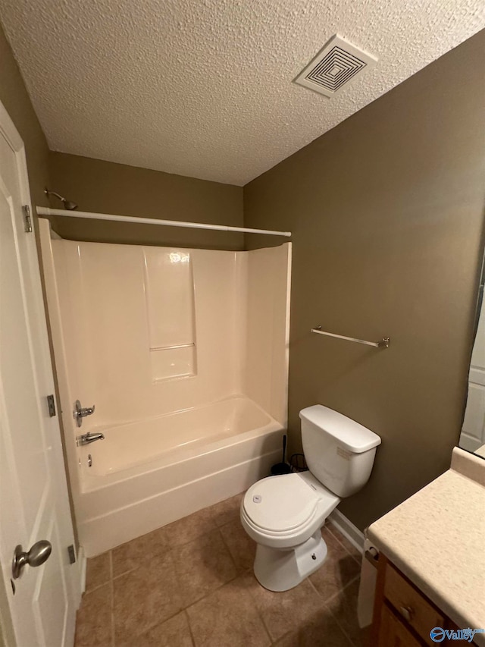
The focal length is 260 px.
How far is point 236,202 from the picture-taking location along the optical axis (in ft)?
7.98

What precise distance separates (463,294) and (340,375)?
740mm

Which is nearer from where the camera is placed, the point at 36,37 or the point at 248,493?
the point at 36,37

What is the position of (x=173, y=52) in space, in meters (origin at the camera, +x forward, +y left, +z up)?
(0.97, 0.26, 1.00)

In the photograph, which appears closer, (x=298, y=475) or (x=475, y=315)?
(x=475, y=315)

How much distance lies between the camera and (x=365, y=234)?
4.50 feet

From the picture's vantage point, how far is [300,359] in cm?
188

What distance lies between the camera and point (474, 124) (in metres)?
0.95

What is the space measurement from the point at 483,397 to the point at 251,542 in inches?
58.2

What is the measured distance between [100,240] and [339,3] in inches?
72.8

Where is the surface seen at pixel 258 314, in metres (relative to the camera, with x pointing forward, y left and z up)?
(2.33, -0.14, 0.08)

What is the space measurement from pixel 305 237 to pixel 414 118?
765mm

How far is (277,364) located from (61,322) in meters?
1.46

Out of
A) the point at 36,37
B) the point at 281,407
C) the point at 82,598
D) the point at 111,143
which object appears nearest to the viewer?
the point at 36,37

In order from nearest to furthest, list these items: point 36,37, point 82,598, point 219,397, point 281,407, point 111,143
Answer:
point 36,37 < point 82,598 < point 111,143 < point 281,407 < point 219,397

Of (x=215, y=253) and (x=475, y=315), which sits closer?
(x=475, y=315)

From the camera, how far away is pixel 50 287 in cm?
130

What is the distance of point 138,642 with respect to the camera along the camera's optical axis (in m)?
1.14

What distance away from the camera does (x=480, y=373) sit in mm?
991

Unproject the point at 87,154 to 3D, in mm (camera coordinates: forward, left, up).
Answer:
(1791, 1057, 1153)

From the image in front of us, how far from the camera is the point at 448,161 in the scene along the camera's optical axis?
102 cm

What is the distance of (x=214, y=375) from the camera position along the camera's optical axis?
252 cm

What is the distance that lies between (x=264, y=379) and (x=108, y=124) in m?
2.01
